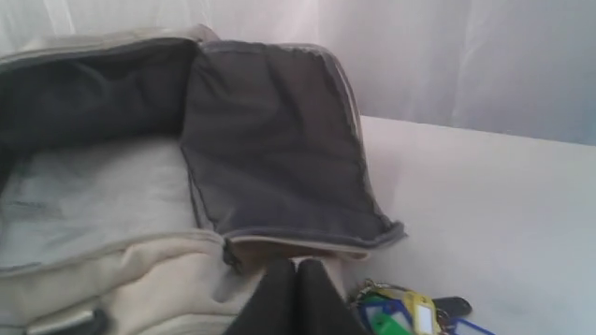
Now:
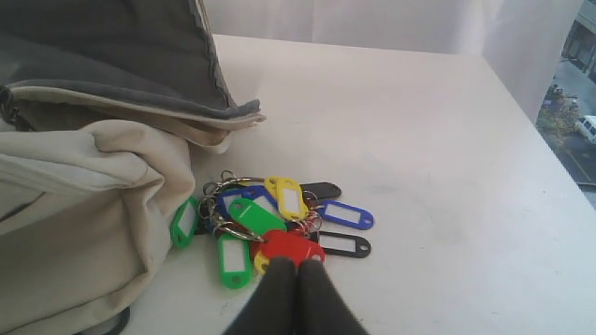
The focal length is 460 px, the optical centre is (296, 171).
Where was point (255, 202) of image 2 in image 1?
[394, 318]
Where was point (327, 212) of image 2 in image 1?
[456, 332]
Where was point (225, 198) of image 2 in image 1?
[367, 309]
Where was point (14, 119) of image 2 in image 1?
[232, 261]
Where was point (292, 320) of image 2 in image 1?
on the gripper
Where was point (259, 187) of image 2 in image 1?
[397, 302]
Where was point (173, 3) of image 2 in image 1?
[333, 115]
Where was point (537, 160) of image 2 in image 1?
out of view
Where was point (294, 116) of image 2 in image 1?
[430, 216]
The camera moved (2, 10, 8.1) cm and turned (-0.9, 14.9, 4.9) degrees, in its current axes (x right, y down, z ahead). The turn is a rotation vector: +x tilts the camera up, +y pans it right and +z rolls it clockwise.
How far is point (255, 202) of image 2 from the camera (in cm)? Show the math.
Same point in image 1: (394, 318)
Lens distortion: small
With the camera's turn undone = (394, 318) rotated by (0.9, -14.9, -4.9) degrees = (284, 303)
Parallax in y = 303 − 202 = 101 px
Pixels from centre = 303 − 171 = 132 px
Depth = (focal length × move down − pixels from centre × move ahead) ÷ parallax = (460 × 10 − 132 × 8.1) ÷ 101 = (4600 − 1069.2) ÷ 101 = 3530.8 ÷ 101 = 35.0 cm
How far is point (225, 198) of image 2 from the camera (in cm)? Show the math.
Same point in image 1: (367, 309)
Lens distortion: small
With the camera's turn undone = (367, 309) rotated by (0.9, -14.9, -4.9) degrees = (258, 299)
Parallax in y = 299 − 198 = 101 px
Pixels from centre = 299 − 171 = 128 px
Depth = (focal length × move down − pixels from centre × move ahead) ÷ parallax = (460 × 10 − 128 × 8.1) ÷ 101 = (4600 − 1036.8) ÷ 101 = 3563.2 ÷ 101 = 35.3 cm
